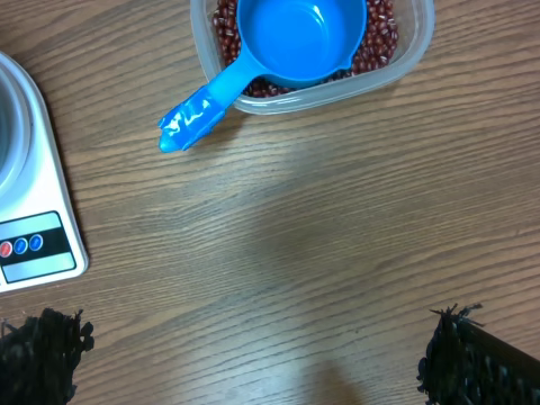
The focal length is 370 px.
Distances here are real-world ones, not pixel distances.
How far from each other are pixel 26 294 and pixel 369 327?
321mm

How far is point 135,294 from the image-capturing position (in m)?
0.333

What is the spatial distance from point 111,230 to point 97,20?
18.5 cm

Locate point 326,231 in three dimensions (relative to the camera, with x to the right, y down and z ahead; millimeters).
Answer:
(50, 26, 329)

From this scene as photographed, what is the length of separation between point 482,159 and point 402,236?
0.317ft

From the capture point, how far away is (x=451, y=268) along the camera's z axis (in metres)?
0.332

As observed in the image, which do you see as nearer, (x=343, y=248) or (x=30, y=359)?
(x=30, y=359)

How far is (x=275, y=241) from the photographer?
1.081 ft

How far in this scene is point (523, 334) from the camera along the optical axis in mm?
338

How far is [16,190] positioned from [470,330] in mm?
342

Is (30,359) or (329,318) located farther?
(329,318)

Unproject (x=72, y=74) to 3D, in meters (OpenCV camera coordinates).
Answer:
(-0.176, -0.113, 0.316)

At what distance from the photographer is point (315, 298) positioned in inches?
13.16

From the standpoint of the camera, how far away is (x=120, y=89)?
317mm

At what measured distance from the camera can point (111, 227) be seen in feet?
1.075

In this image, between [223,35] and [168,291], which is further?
[168,291]

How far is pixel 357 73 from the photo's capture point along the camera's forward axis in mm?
274

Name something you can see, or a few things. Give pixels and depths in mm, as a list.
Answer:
- blue plastic scoop (289, 39): 265 mm
